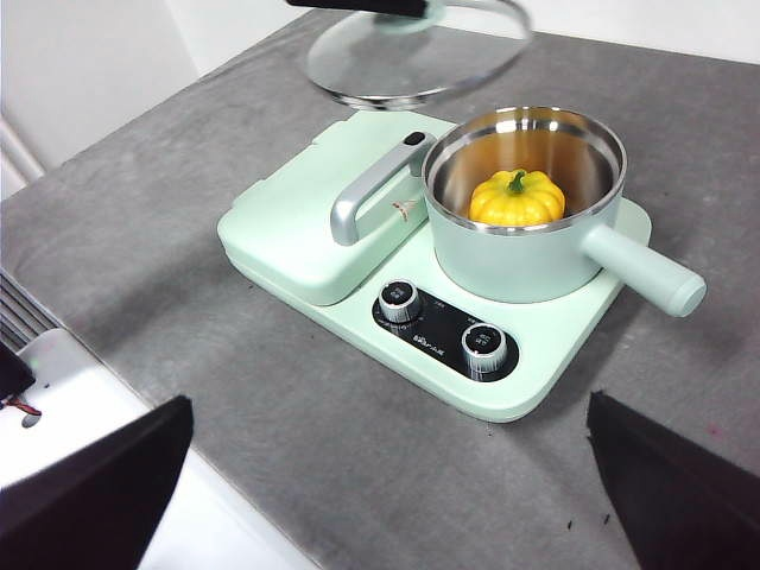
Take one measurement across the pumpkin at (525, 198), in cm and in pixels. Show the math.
True span ≈ 7.8 cm
Endpoints: (470, 198), (564, 198)
Span in pixels = 564 - 470 = 94 px
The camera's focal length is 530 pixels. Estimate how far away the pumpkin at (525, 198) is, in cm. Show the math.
Distance = focal length × true span / span in pixels = 530 × 7.8 / 94 = 44.0 cm
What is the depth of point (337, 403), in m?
0.473
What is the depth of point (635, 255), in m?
0.369
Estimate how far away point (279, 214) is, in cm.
52.3
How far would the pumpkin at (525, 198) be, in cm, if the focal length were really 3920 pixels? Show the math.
Distance = focal length × true span / span in pixels = 3920 × 7.8 / 94 = 325.3 cm
